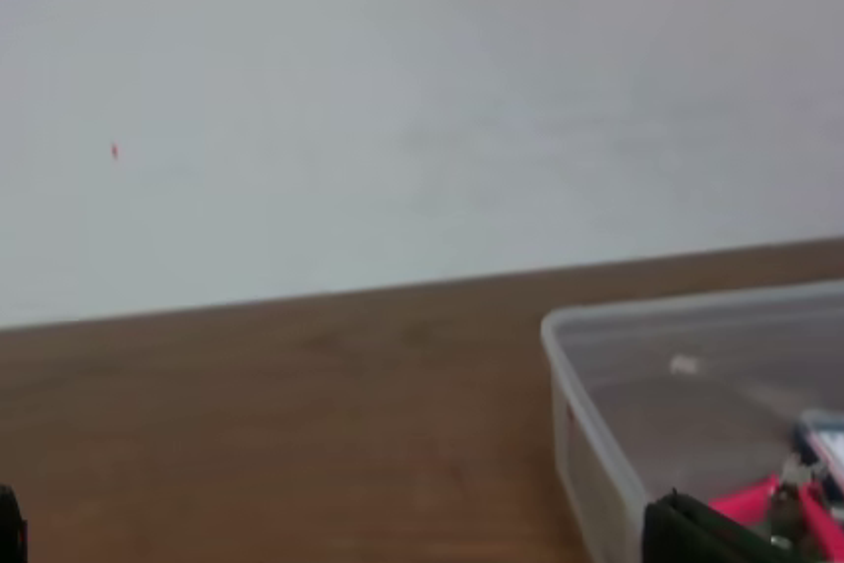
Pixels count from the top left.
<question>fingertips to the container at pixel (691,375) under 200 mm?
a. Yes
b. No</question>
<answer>b. No</answer>
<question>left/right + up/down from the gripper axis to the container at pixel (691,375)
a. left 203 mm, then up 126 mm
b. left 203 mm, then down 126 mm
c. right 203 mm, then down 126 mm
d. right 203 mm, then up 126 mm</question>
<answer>c. right 203 mm, then down 126 mm</answer>
